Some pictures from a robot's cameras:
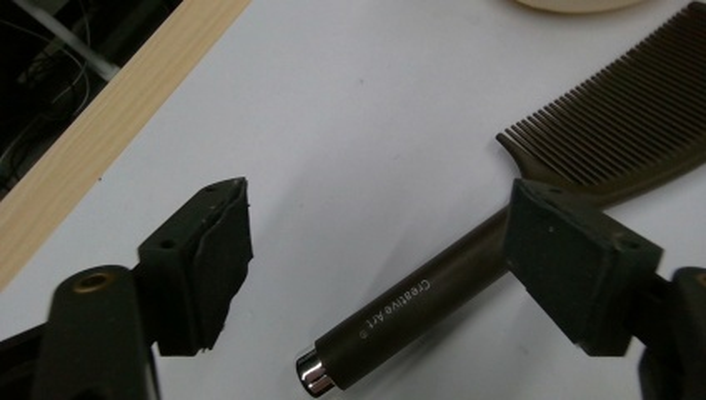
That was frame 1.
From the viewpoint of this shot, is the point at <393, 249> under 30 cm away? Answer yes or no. yes
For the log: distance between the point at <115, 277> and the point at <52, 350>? 1.7 cm
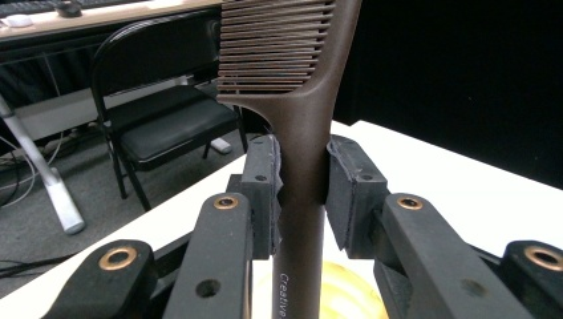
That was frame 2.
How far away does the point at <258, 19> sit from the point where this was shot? 10.0 cm
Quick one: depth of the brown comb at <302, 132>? 9.9 cm
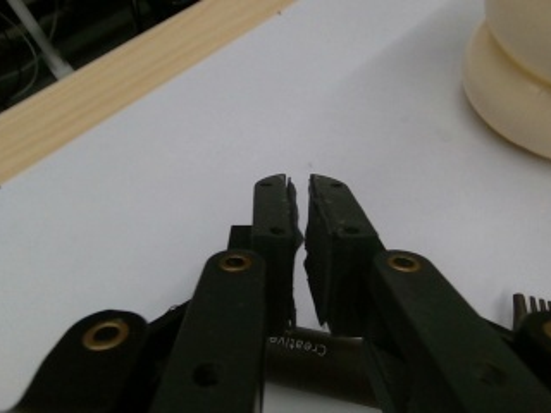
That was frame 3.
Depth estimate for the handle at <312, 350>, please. 11.4 cm
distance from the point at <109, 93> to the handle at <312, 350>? 23.0 cm
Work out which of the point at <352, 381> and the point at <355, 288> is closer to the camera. the point at <355, 288>
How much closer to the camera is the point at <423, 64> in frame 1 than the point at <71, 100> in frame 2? 109.5 cm
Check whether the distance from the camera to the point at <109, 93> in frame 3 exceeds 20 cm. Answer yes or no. yes
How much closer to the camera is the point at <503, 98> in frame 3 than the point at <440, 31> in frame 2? 73.4 cm
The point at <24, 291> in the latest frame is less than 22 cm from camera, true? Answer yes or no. yes
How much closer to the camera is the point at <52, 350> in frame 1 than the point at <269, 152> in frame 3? 13.1 cm
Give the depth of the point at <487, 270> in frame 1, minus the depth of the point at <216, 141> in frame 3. -7.8 cm
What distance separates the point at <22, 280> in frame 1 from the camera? 19.5 cm
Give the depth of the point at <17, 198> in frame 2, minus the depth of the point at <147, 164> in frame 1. 110.4 cm
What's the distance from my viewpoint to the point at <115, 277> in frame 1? 6.7 cm
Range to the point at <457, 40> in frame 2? 86.5 cm
